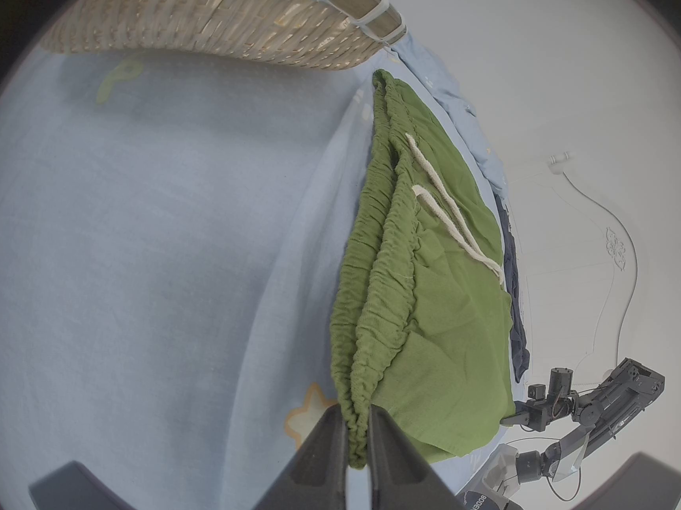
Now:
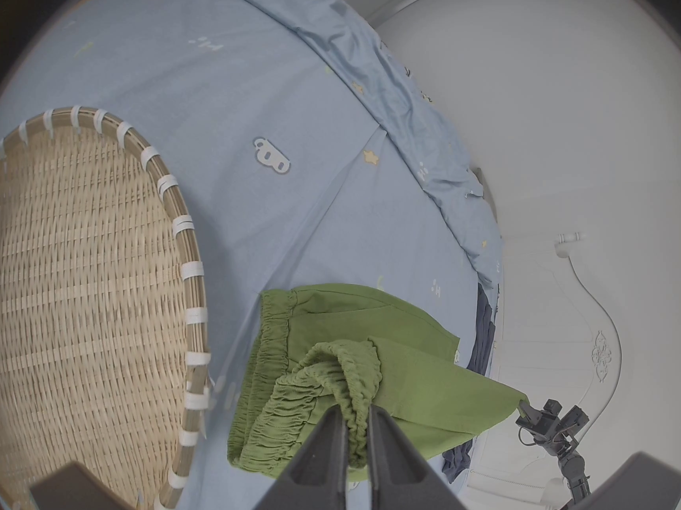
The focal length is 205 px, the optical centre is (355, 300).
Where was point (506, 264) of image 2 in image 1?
[508, 189]
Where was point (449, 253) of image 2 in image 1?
[464, 148]
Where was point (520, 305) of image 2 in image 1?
[530, 220]
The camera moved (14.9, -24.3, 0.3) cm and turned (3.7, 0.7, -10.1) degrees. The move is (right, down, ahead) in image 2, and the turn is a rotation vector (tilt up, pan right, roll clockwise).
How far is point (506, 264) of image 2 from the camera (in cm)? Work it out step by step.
Same point in image 1: (508, 189)
Lens distortion: too large to triangulate
Depth: about 107.6 cm
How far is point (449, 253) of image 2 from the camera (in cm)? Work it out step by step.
Same point in image 1: (464, 148)
Lens distortion: too large to triangulate
Depth: about 52.9 cm
